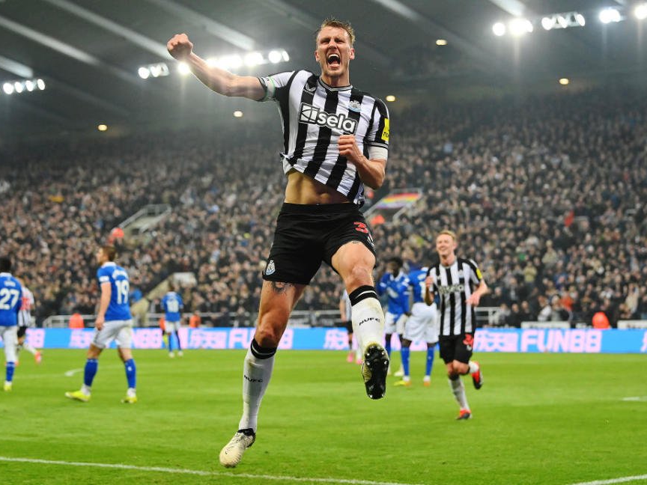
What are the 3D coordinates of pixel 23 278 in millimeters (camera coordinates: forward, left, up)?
(40649, 12910, -1531)

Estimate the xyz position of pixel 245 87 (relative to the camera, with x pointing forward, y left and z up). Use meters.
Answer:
(5.66, 0.47, 0.93)

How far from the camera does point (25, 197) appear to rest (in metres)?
46.5

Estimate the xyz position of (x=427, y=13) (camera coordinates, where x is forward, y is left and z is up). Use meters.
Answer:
(32.53, -3.59, 7.85)

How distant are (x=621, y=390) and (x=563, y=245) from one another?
16642 mm

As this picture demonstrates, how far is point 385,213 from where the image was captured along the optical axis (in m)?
39.4

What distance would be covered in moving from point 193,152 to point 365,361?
41.5 m

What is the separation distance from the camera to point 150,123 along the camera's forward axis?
49.6m

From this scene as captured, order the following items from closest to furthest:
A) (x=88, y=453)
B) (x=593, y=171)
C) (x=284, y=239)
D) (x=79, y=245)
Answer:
(x=284, y=239)
(x=88, y=453)
(x=593, y=171)
(x=79, y=245)

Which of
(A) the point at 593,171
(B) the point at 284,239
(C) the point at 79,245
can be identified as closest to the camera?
(B) the point at 284,239

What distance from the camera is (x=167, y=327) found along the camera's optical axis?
28.1 metres

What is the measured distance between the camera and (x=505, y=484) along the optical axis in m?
7.14

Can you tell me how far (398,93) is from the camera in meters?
42.8

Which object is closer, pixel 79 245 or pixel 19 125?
pixel 79 245

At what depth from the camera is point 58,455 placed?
28.8ft

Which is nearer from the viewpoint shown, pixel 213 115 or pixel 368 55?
pixel 368 55

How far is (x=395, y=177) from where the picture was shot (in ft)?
130

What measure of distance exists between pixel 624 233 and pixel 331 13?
12.1 metres

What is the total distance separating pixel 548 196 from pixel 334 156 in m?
29.2

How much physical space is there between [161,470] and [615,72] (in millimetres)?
35285

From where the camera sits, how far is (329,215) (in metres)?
5.77

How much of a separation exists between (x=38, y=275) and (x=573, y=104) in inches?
924
